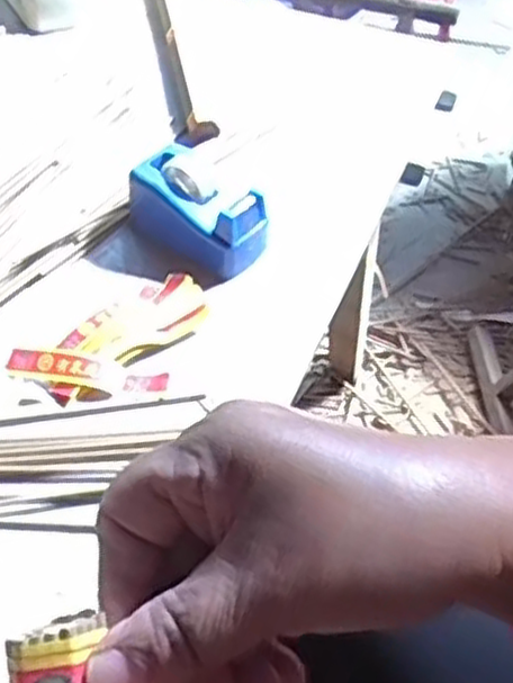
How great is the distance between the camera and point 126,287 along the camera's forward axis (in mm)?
590

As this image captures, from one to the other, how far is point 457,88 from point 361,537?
137.6 centimetres

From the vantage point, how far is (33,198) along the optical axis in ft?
2.11

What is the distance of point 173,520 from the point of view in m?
0.23

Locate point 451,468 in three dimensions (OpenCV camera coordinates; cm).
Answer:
(5.2, 3.3, 23.1)

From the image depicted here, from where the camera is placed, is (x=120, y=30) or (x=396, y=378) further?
(x=396, y=378)

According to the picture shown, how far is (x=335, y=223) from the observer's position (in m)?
1.70

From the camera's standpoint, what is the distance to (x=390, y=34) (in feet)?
4.25

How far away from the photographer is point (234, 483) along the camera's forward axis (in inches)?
8.75

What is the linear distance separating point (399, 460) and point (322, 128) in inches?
54.45

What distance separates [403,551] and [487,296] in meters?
1.02

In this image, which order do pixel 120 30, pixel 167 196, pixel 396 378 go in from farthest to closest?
pixel 396 378 → pixel 120 30 → pixel 167 196

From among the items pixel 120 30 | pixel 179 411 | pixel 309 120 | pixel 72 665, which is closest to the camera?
pixel 72 665

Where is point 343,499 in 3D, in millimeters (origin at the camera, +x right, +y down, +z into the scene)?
(22, 39, 216)

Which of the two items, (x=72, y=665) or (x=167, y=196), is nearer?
(x=72, y=665)

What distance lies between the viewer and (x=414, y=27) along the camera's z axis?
125.0 cm

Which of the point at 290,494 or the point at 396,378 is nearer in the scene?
the point at 290,494

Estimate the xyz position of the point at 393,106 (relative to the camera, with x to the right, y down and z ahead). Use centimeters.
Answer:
(24.0, -41.2, 148.0)

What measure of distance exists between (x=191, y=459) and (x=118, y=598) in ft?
0.14

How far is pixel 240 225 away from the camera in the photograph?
0.57 meters

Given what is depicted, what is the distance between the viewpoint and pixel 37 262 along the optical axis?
1.942ft

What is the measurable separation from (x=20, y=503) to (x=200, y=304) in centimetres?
16.8

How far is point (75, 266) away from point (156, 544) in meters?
0.39
